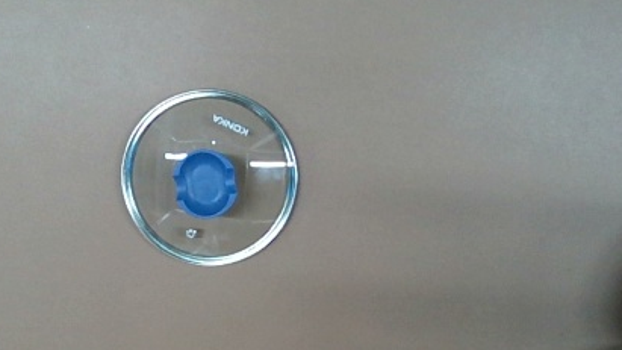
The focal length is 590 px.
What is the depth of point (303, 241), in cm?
59.2
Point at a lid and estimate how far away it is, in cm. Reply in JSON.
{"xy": [211, 176], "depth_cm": 52.3}
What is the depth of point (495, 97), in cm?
54.9
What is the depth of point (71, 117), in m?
0.57
